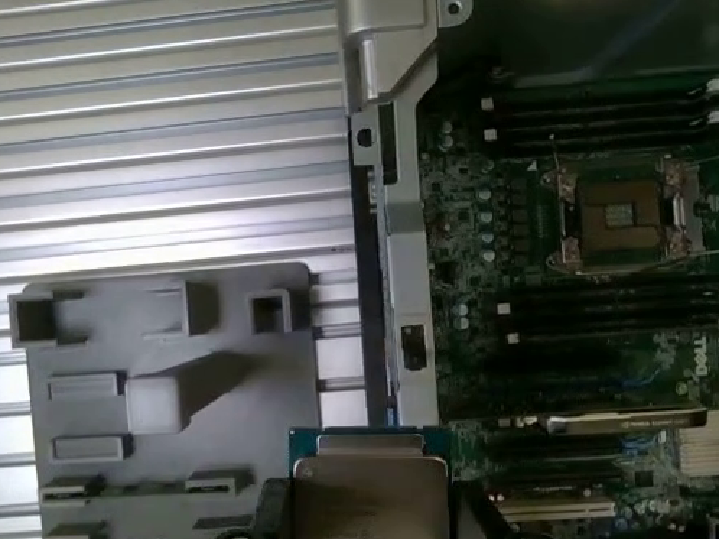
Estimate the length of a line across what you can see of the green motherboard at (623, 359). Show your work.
Actual span: about 30.6 cm
Edge pixels: (603, 85), (636, 530)
Apparent span = sqrt((636 - 603)^2 + (530 - 85)^2) = 446 px
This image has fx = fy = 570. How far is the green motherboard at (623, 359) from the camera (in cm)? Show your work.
Distance = focal length * actual span / apparent span = 570 * 30.6 / 446 = 39.1 cm
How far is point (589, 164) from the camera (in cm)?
38.6
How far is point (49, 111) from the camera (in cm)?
42.1
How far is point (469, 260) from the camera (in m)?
0.394
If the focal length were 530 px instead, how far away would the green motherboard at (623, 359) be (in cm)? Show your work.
Distance = focal length * actual span / apparent span = 530 * 30.6 / 446 = 36.4 cm
